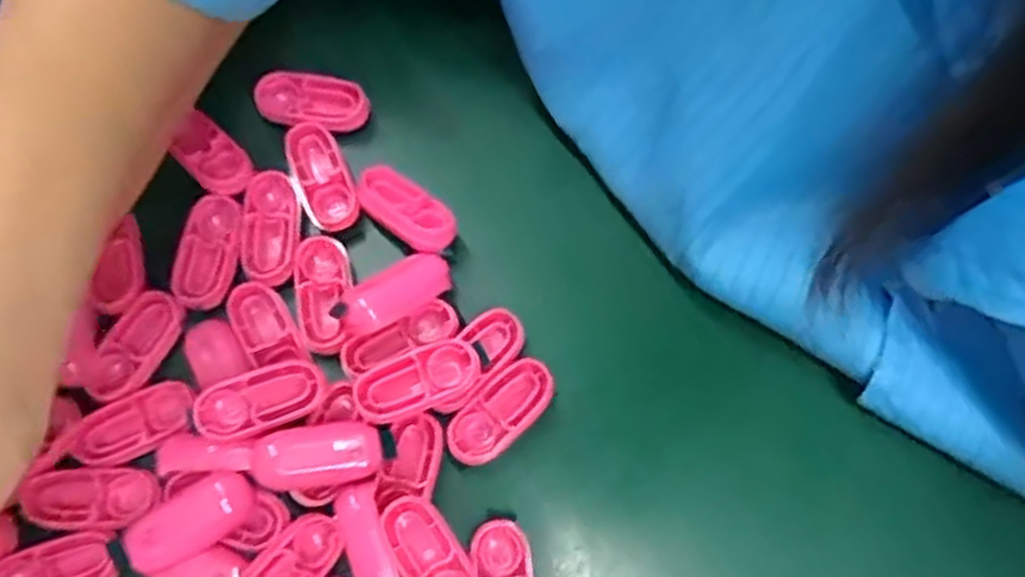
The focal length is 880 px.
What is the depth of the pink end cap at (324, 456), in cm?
23.1
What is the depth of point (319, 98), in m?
0.268
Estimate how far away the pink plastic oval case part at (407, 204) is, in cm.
25.5
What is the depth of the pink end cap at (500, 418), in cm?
24.1
